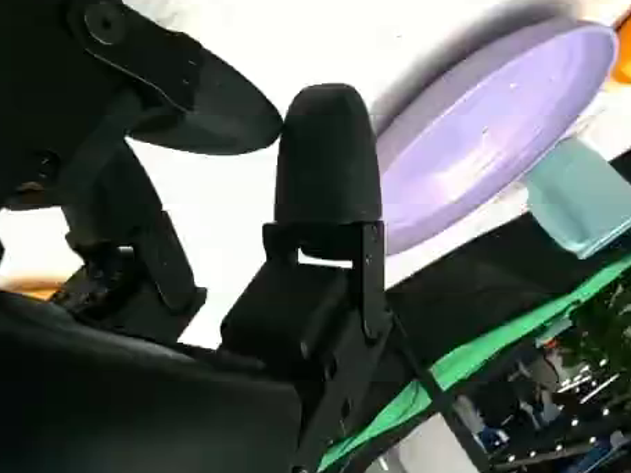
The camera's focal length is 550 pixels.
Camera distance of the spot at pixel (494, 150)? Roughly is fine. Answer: 40 centimetres
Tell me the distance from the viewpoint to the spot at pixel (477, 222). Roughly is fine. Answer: 59 centimetres
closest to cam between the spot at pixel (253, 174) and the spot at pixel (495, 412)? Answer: the spot at pixel (253, 174)
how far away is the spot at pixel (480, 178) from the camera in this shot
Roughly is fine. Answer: 42 centimetres
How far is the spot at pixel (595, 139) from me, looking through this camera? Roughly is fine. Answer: 59 centimetres
